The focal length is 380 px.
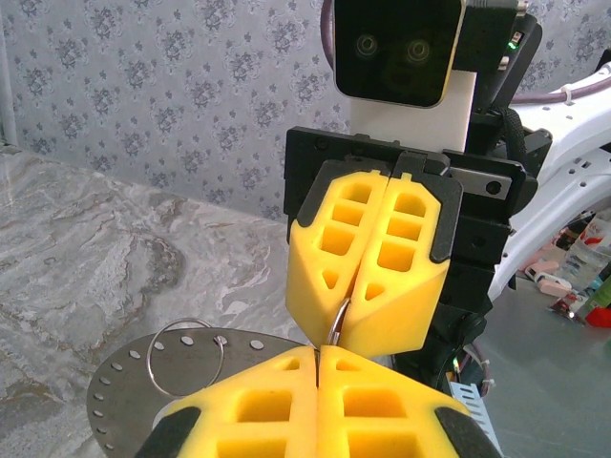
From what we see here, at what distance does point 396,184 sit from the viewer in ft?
0.442

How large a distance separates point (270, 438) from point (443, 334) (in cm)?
40.0

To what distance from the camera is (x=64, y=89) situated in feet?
2.171

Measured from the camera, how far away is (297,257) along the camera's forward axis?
0.117 m

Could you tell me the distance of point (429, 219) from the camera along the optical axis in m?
0.123

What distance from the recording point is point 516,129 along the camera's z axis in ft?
0.764

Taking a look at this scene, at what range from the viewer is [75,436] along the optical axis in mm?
310

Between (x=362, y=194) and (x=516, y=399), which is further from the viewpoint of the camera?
(x=516, y=399)

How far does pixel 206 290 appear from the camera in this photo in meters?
0.492

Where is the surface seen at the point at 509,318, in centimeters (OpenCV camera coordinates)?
(34.3, 15.3, 64.1)

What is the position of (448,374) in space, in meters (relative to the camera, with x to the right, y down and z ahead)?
(0.187, 0.196, 0.504)

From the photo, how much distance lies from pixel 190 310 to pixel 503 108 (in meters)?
0.390

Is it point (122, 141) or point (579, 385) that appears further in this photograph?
point (122, 141)

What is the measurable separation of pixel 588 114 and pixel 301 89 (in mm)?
443

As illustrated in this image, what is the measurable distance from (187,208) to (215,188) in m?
0.119

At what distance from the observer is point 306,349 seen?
0.087m

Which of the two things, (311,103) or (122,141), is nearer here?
(311,103)
